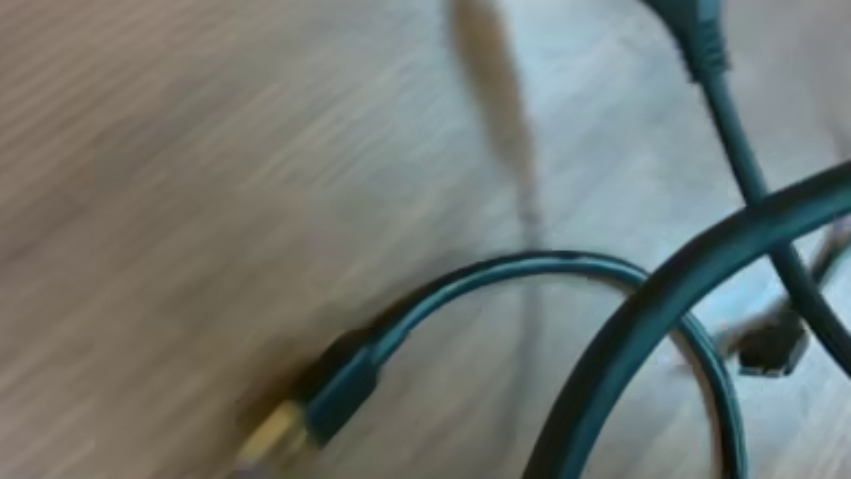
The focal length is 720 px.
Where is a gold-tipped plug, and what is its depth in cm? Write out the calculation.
Location: (280, 442)
Edges: (243, 447), (306, 426)
Size in the image = √((306 - 243)² + (447 - 426)²) = 66 px
Real size ≈ 1.2 cm
Distance from the camera = focal length × real size / size in the image = 720 × 1.2 / 66 = 13.1 cm
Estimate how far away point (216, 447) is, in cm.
13.3
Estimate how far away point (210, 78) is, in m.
0.134
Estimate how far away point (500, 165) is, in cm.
17.1
